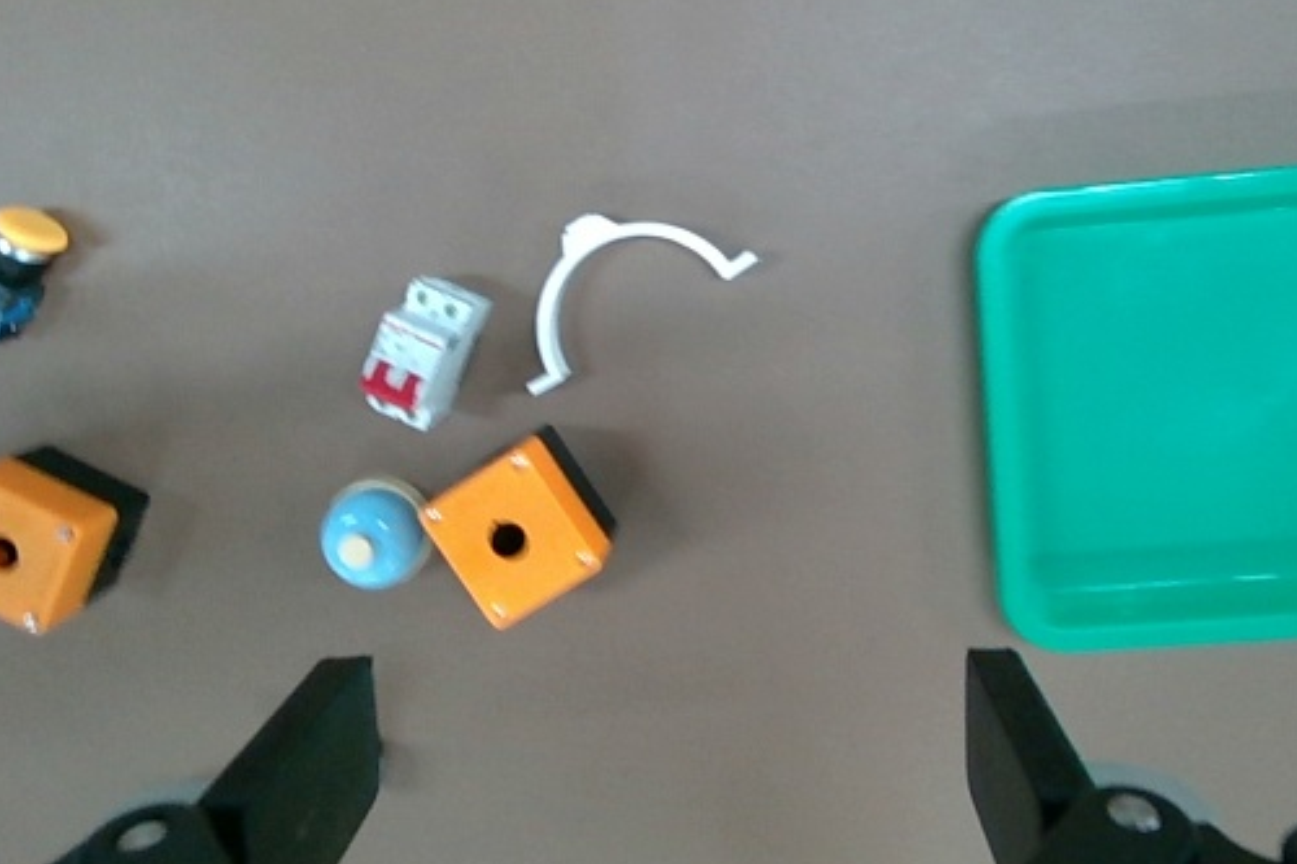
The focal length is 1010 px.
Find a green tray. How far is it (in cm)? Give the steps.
Position in the image: (1277, 385)
Opposite edges: (1265, 172), (1295, 633)
Apparent span = √((1295 − 1265)² + (633 − 172)²) = 462 px
Actual span ≈ 26.0 cm
Distance from the camera = focal length × actual span / apparent span = 1010 × 26.0 / 462 = 56.8 cm
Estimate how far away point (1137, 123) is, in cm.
55.5
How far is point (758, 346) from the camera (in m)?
0.586
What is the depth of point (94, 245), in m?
0.606
